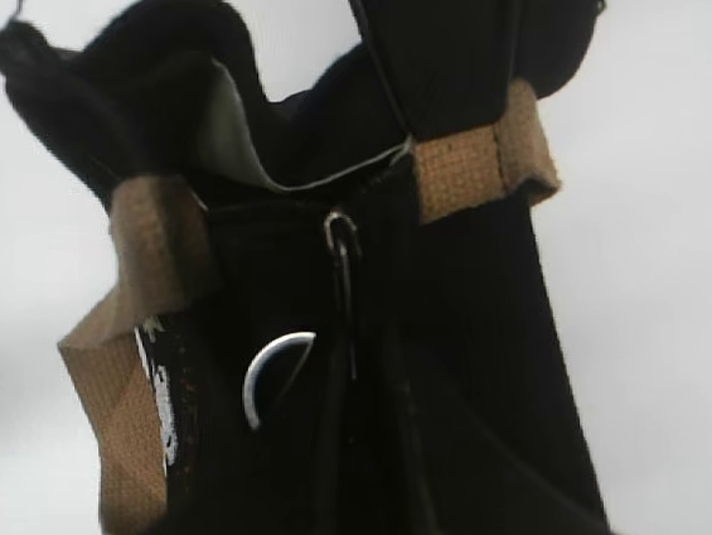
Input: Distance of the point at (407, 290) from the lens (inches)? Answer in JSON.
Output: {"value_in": 4.6}
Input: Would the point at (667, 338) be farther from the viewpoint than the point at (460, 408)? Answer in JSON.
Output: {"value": true}
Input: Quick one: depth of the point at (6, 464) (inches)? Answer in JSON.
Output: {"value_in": 11.8}
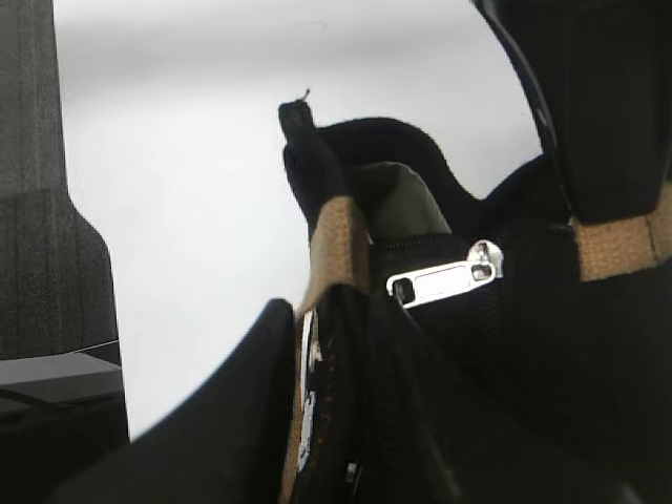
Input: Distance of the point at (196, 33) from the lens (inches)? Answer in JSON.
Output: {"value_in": 16.5}
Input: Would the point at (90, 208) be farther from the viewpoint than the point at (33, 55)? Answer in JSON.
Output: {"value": false}
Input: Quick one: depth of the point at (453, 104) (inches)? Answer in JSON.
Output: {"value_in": 15.2}
